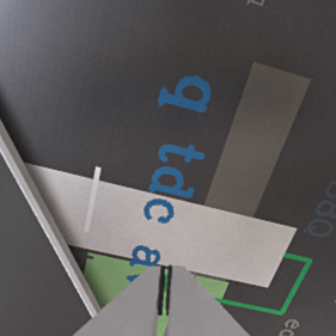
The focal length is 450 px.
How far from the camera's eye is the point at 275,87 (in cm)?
15.2

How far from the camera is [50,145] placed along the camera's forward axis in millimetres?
167

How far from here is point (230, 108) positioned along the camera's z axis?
156mm

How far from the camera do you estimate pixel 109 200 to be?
0.176m

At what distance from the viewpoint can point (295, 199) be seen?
17.1 cm

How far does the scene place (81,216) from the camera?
0.181 m

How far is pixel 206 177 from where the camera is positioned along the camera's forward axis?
16.9cm

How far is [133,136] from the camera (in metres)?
0.163

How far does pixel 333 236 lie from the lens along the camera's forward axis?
17.8 centimetres
